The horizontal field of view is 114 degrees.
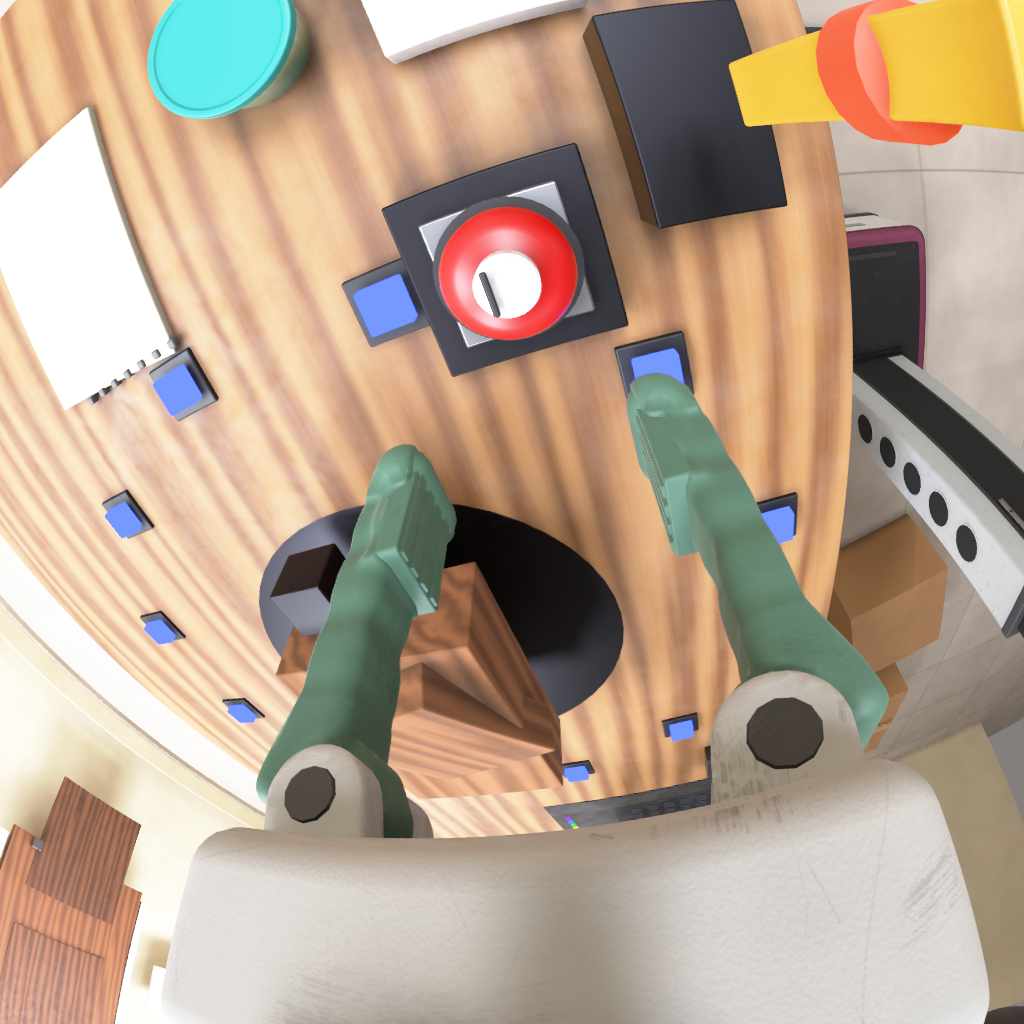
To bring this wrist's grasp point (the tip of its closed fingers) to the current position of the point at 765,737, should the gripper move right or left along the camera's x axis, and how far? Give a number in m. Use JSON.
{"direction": "right", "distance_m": 0.023}

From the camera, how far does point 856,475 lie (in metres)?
1.329

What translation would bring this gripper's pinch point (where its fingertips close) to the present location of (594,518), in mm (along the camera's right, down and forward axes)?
(69, 20, 332)

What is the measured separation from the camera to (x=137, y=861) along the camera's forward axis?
2192 millimetres

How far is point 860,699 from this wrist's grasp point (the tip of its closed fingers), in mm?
99

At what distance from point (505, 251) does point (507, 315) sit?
35 millimetres

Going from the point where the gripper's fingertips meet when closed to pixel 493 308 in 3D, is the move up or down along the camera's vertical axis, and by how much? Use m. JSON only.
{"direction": "up", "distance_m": 0.091}

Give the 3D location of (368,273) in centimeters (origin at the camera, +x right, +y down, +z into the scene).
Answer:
(-10.2, -16.9, 32.8)

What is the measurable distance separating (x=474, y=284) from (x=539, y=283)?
3.4cm

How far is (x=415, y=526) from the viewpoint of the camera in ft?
0.383

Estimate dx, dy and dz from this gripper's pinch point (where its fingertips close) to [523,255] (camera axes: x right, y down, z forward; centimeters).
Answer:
(0.0, -12.1, 11.2)

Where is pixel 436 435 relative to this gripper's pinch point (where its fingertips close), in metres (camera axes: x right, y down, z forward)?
(-0.068, -0.049, 0.281)

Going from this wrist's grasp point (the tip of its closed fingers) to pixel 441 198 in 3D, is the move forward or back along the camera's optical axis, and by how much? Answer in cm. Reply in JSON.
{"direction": "forward", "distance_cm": 14.3}

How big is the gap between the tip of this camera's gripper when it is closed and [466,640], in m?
0.250

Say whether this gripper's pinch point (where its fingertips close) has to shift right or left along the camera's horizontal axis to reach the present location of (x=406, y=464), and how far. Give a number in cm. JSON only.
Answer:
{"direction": "left", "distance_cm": 3.3}

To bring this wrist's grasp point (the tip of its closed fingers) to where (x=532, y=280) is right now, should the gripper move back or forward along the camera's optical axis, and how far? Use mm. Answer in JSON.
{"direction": "forward", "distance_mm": 111}

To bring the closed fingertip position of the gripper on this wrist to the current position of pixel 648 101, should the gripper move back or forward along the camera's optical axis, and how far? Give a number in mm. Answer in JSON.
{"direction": "forward", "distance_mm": 84}

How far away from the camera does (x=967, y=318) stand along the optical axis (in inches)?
38.75

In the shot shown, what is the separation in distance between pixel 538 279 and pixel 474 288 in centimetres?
3.4

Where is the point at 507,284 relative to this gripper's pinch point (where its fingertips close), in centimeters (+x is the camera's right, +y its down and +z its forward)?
(-0.8, -10.3, 11.1)
